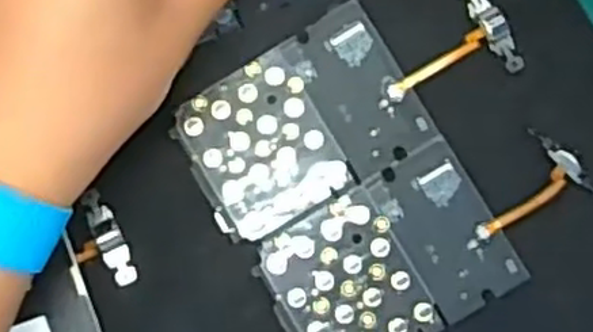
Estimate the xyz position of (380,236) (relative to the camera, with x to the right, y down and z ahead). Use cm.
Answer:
(2.9, 2.4, 30.6)

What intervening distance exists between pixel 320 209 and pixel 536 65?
0.089 metres

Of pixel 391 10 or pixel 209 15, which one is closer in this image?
pixel 209 15

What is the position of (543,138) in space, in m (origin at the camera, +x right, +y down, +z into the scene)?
(0.083, -0.009, 0.300)

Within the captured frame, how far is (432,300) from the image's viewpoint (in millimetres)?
304

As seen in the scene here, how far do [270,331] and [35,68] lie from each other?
0.125 metres

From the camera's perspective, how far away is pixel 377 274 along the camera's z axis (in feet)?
1.003

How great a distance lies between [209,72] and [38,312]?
103mm

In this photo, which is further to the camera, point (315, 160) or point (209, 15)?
point (315, 160)

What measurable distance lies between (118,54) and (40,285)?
0.104 metres

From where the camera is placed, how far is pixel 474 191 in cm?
30.2

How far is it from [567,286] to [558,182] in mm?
36

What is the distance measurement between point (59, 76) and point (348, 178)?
0.109 metres

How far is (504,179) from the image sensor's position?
30.1 cm

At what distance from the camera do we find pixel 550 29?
1.003 ft

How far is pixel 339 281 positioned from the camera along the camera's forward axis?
30.7 cm

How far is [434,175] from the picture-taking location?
0.304m

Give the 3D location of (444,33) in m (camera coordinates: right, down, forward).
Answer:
(0.051, -0.046, 0.306)

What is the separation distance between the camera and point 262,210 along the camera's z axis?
309 mm

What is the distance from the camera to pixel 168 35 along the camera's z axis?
0.873 ft
